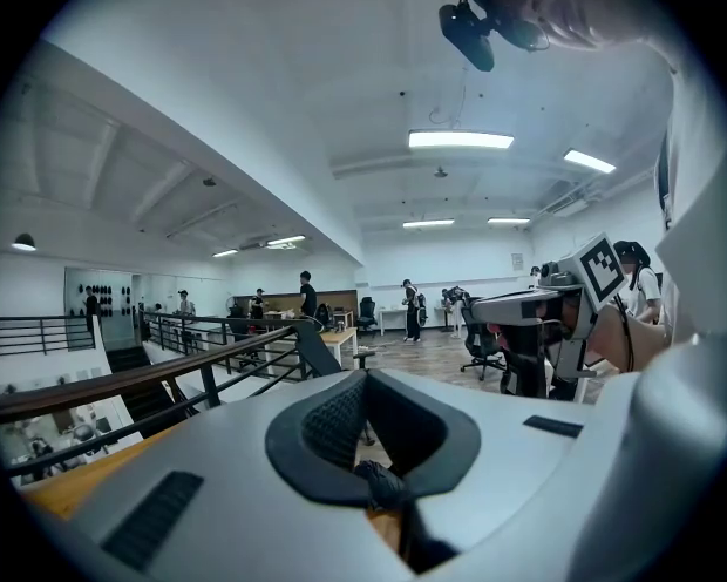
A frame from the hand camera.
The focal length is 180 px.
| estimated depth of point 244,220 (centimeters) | 365.6 |
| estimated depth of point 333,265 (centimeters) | 527.5 |
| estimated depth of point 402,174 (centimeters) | 287.6 |
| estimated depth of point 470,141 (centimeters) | 132.5 |
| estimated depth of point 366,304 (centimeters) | 502.8 |
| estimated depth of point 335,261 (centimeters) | 526.2 |
